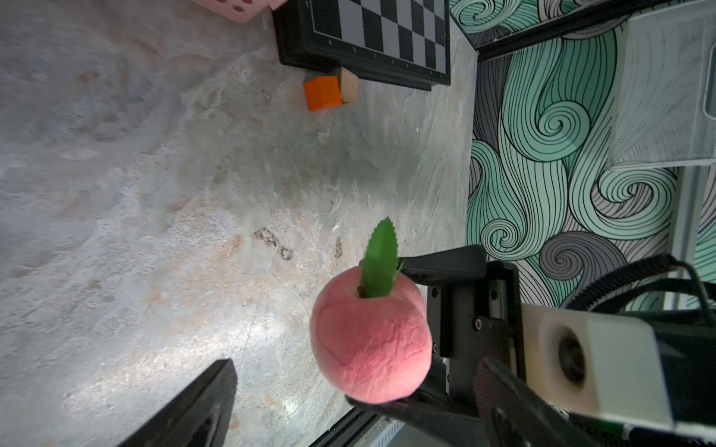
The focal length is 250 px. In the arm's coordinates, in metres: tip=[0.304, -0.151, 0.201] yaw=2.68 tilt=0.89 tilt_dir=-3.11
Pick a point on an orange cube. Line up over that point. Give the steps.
Orange cube: pixel (322, 89)
Going straight down, the gripper lands at: (193, 273)
Offset right in the picture: about 0.126 m
Offset up in the picture: about 0.180 m
Picture right, in the arm's axes = (cos(yaw), sin(yaw)) = (cos(2.68), sin(2.68)) = (-0.895, 0.445)
Picture up, in the arm's axes = (-sin(yaw), cos(yaw)) = (-0.445, -0.895)
Move = offset right * picture right + offset up * picture up = 0.126 * (-0.895, 0.445) + 0.180 * (-0.445, -0.895) = (-0.193, -0.105) m
New position = tip + move = (0.304, -0.151) + (-0.193, -0.105) = (0.111, -0.256) m
Distance to move = sqrt((-0.193)^2 + (-0.105)^2) = 0.220 m
Lined up already (within 0.02 m)? 0.220 >= 0.02, so no
